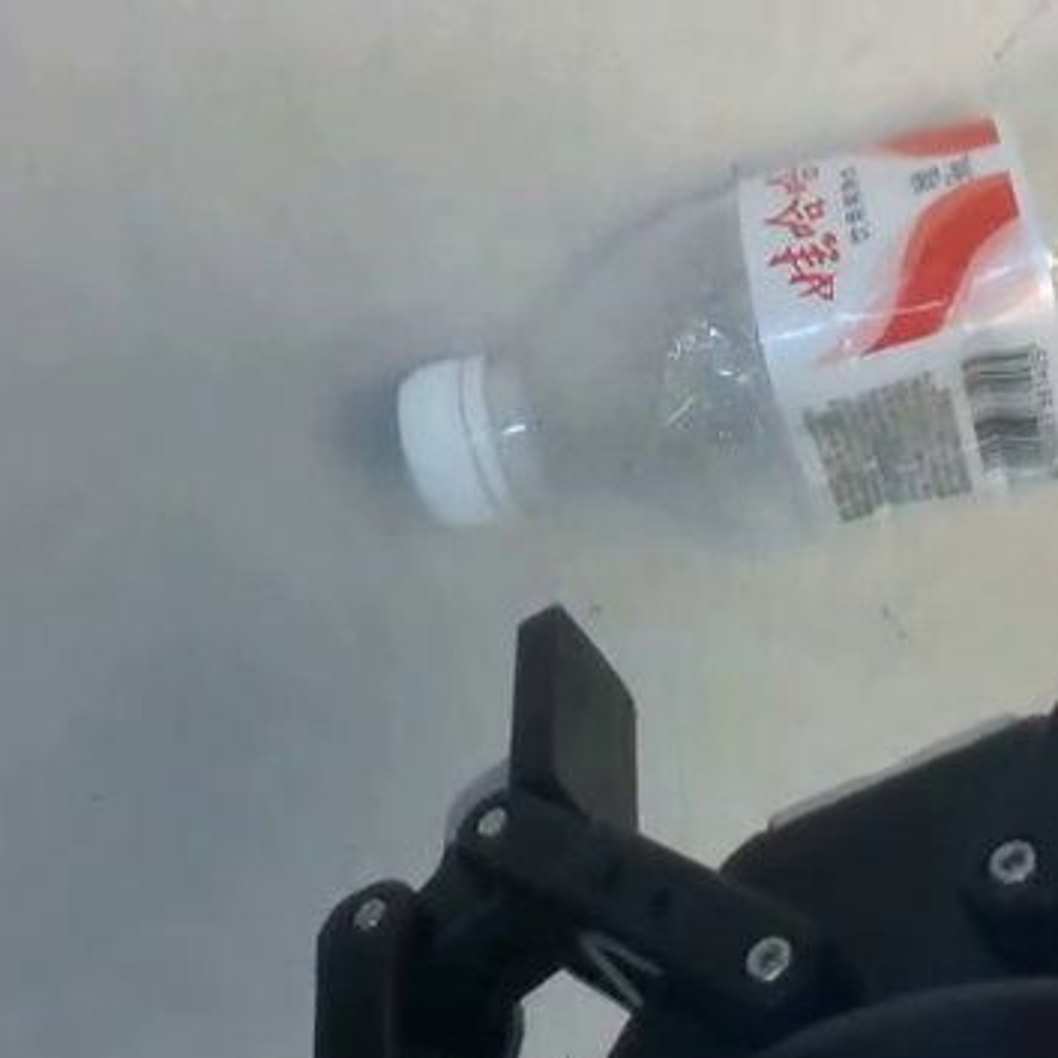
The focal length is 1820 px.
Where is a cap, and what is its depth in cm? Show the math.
Location: (448, 433)
Opposite edges: (435, 362), (470, 523)
Span in the image = √((470 - 435)² + (523 - 362)²) = 165 px
Real span ≈ 3.1 cm
Depth = focal length × real span / span in the image = 1820 × 3.1 / 165 = 34.2 cm
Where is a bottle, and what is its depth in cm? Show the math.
Location: (888, 328)
Opposite edges: (973, 111), (1056, 479)
Span in the image = √((1056 - 973)² + (479 - 111)²) = 377 px
Real span ≈ 6.5 cm
Depth = focal length × real span / span in the image = 1820 × 6.5 / 377 = 31.4 cm
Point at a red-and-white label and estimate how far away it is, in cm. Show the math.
Location: (894, 256)
Opposite edges: (872, 151), (949, 496)
Span in the image = √((949 - 872)² + (496 - 151)²) = 353 px
Real span ≈ 6.1 cm
Depth = focal length × real span / span in the image = 1820 × 6.1 / 353 = 31.5 cm
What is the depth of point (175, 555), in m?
0.400
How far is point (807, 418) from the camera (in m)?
0.312
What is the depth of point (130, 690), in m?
0.423
